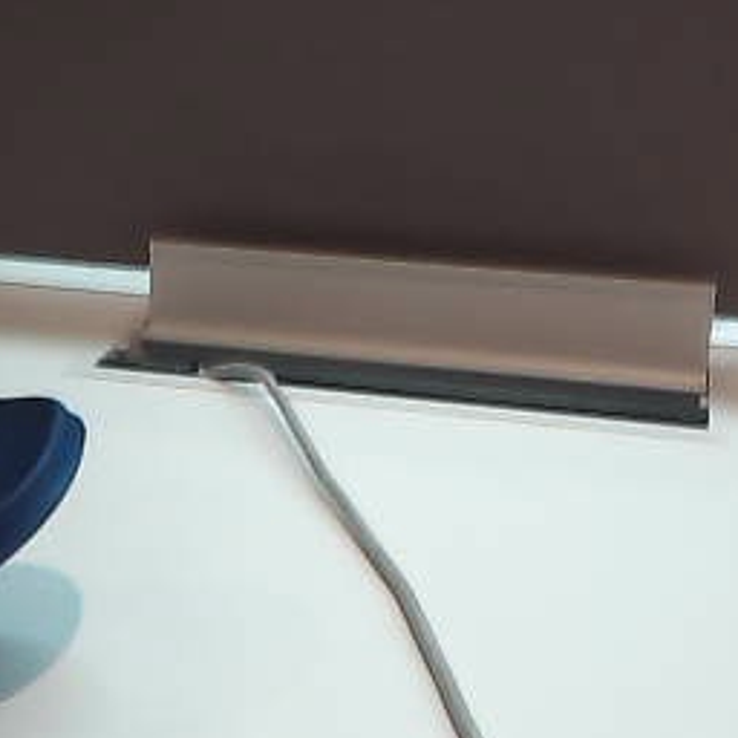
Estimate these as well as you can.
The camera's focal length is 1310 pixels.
(1) Checking: how far is the grey bracket at (543, 341) from my camera right now, in centimetres?
Solution: 83.2 centimetres
(2) how long is the grey bracket at (543, 341)
Measure in centimetres.
Solution: 36.5 centimetres
